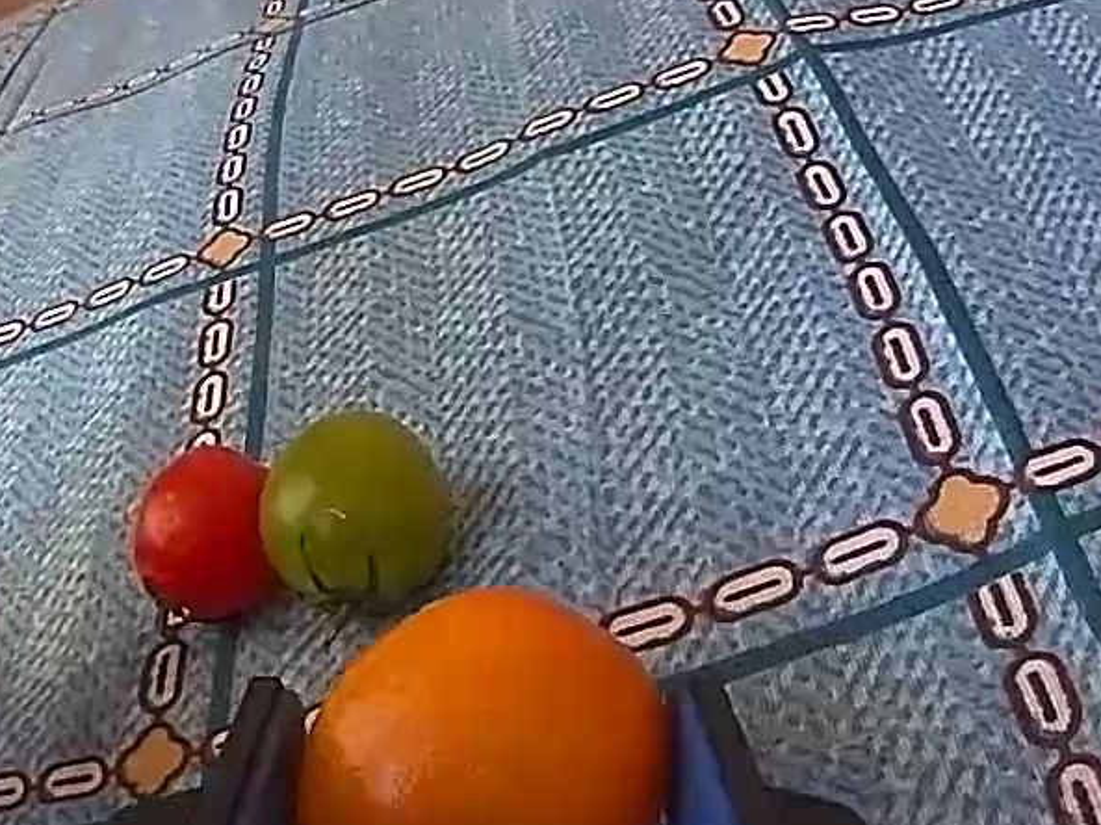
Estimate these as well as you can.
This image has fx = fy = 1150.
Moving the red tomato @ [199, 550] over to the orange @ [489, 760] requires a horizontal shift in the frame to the right.
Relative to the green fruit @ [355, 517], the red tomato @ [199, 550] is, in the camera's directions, 2.6 centimetres left, 0.7 centimetres down and 1.2 centimetres forward.
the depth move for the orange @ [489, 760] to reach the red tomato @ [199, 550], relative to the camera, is farther
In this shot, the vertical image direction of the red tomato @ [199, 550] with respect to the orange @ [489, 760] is up.
